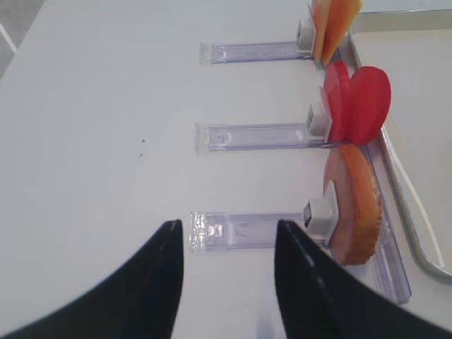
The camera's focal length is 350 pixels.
Is the separation between the tomato slice seen at x=369, y=82 and the tool tip below 50 centimetres? Answer in JSON. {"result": true}
